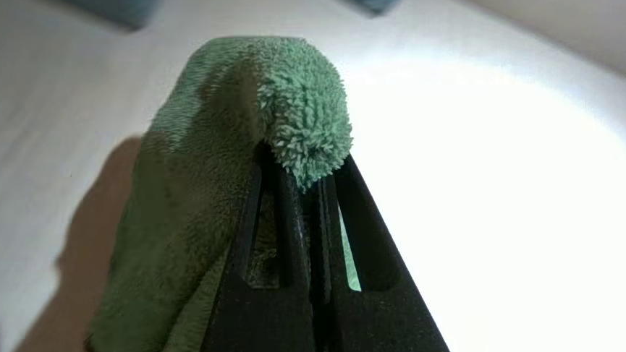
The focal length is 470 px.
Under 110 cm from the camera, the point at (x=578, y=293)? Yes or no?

Yes.

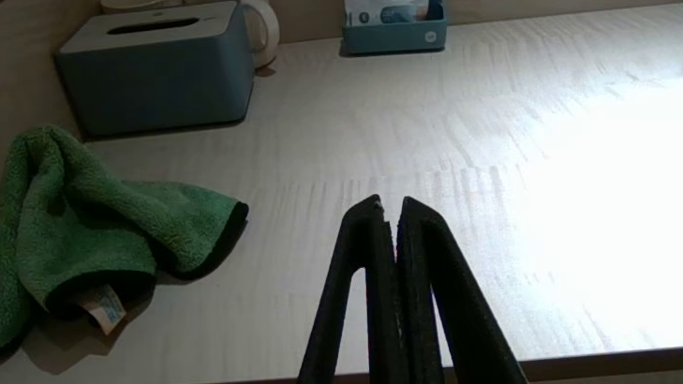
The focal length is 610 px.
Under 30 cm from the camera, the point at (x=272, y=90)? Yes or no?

No.

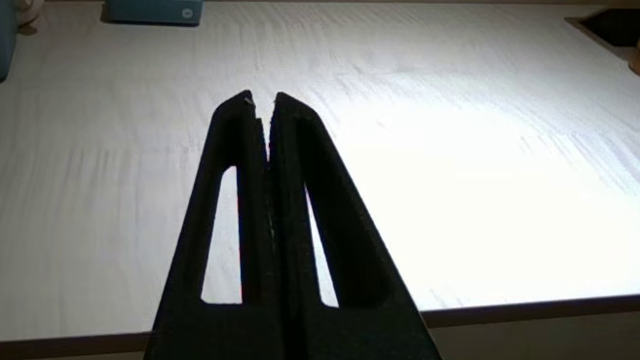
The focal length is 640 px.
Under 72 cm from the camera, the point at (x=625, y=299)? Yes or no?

Yes.

